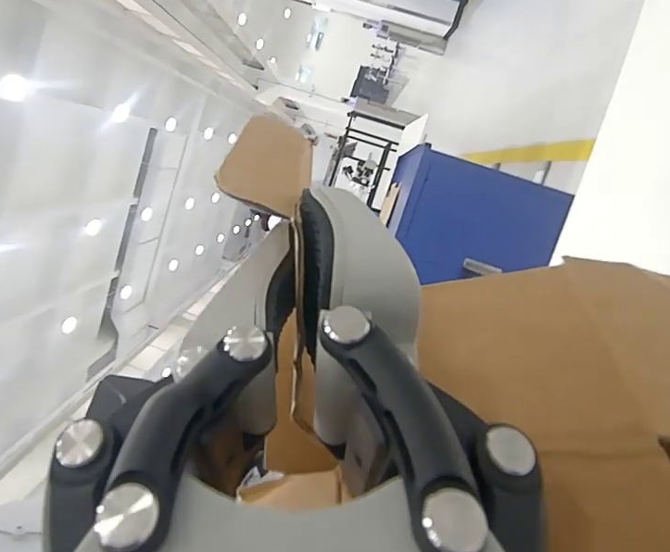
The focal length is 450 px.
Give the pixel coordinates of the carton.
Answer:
(607, 416)

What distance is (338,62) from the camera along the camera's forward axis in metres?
6.23

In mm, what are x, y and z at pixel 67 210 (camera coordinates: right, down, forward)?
(-2725, -652, 4238)

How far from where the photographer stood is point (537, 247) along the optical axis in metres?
1.29

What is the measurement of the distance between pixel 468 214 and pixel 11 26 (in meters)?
4.06

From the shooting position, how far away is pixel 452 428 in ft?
0.25

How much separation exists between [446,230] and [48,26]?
165.10 inches

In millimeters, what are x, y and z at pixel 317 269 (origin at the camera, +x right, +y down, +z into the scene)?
(-3, -2, 112)

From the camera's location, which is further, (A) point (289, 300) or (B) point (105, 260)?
(B) point (105, 260)

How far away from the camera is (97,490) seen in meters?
0.07

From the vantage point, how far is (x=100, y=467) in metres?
0.07

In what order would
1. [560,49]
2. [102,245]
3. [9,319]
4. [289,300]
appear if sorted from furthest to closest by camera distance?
[102,245]
[9,319]
[560,49]
[289,300]

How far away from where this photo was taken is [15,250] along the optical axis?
146.66 inches

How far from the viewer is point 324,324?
0.09 m

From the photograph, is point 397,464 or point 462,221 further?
point 462,221

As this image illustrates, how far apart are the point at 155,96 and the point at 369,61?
9.886 ft

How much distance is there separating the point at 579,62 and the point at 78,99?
13.992ft

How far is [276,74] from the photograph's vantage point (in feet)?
21.51
